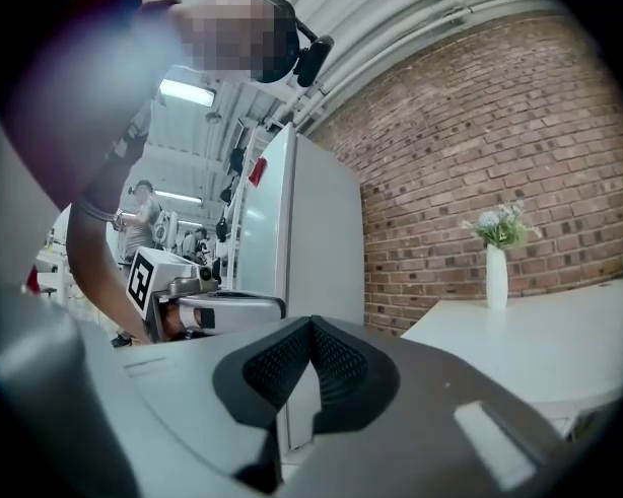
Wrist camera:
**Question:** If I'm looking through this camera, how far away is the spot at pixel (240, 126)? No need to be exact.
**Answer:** Maybe 159 centimetres.

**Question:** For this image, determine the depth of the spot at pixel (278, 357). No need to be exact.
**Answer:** Looks like 7 centimetres.

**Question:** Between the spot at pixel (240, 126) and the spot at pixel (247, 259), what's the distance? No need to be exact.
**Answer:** Estimated: 200 centimetres.

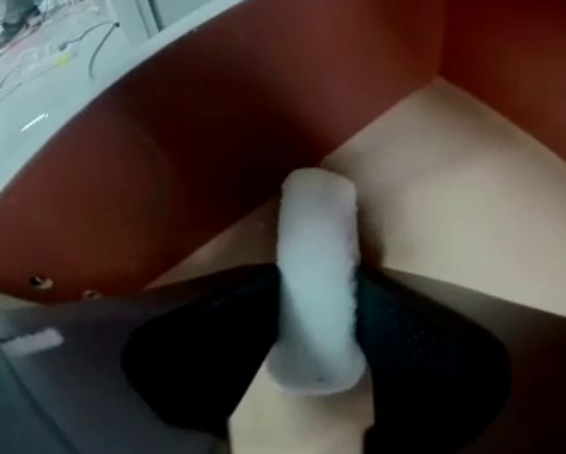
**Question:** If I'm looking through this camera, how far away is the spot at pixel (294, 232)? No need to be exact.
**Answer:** Maybe 10 centimetres.

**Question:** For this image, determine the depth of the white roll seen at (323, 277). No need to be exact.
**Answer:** Looks like 10 centimetres.

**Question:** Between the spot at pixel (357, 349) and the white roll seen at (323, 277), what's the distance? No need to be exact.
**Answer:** Estimated: 3 centimetres.

